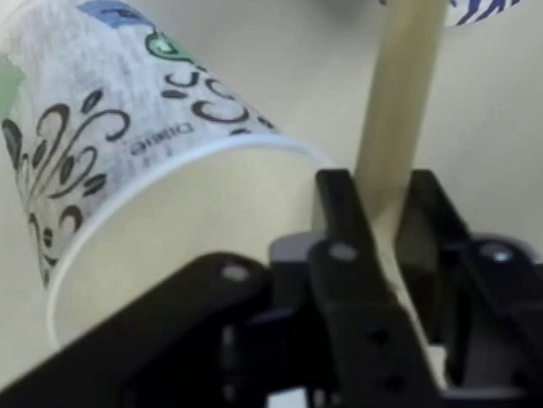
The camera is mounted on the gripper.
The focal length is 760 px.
In three-dimensional space, how far apart are the cup at (120,122) and the spoon at (419,4)? Measure in mm.
=> Around 85 millimeters
In three-dimensional space, how far apart are the surface at (77,32) and the surface at (263,207)? Measure in mm.
=> Around 79 millimeters
In three-dimensional space, how far apart are the surface at (16,360) and the surface at (54,170)? Measure in mm.
=> Around 205 millimeters
In three-dimensional space, how far apart are the surface at (353,91) and the surface at (450,357)? Measure in mm.
=> Around 245 millimeters
Which sits further from the lens, the surface at (77,32) or the cup at (120,122)?
=> The surface at (77,32)
Tell me the distance between the camera and the spoon at (419,4). Measure in mm.
=> Around 138 millimeters
